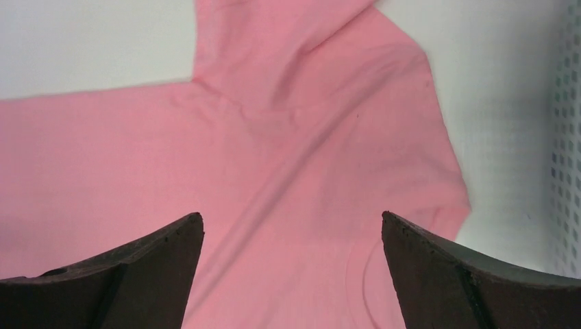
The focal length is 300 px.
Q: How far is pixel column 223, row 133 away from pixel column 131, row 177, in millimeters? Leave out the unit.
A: 110
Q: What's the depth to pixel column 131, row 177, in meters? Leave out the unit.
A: 0.301
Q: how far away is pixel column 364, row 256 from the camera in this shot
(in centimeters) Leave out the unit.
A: 26.9
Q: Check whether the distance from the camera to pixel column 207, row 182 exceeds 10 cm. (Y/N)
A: Y
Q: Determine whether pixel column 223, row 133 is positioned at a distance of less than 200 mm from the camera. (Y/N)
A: N
